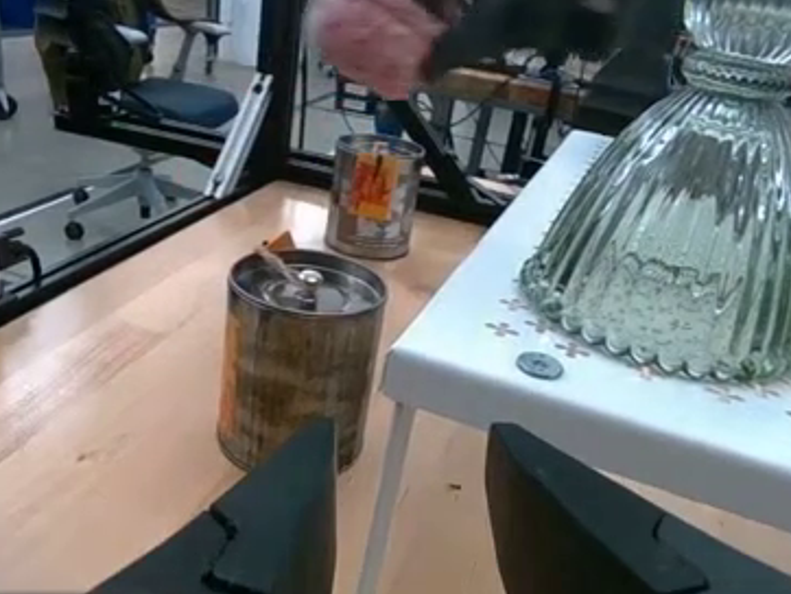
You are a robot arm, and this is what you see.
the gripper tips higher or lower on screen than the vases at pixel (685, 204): lower
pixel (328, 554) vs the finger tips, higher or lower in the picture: lower
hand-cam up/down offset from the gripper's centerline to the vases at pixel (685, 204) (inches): up 1.1
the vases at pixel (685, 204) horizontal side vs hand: right
